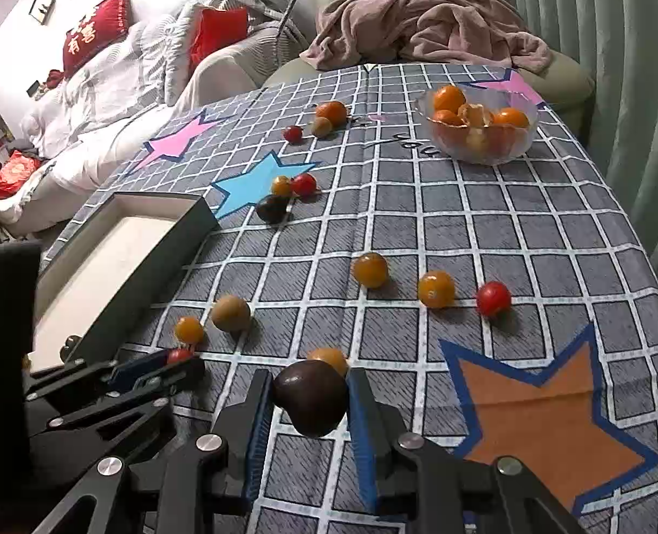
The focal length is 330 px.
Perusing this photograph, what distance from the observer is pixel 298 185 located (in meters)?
0.301

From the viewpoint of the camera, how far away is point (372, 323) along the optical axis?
7.95 inches

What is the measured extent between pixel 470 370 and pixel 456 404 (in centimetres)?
2.2

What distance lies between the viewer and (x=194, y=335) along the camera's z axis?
0.216 metres

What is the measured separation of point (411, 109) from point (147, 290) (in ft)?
1.247

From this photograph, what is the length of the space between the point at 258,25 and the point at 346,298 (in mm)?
1608

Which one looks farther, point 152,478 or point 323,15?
point 323,15

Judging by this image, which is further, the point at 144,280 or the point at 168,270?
the point at 168,270

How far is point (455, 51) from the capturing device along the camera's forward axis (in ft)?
2.327

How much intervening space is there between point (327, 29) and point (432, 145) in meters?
0.747

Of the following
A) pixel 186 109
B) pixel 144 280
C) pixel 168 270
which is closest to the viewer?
pixel 144 280

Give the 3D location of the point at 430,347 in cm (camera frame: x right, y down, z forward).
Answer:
(5.9, 4.5, 18.3)

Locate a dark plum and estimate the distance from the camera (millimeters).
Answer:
[311, 397], 105 millimeters

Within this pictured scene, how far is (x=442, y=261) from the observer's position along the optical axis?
0.222 meters

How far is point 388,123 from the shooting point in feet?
1.255

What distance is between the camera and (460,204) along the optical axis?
258 mm

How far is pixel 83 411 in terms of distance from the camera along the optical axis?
0.111 metres

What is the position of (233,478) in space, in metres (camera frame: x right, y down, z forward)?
(-0.022, 0.049, 0.064)
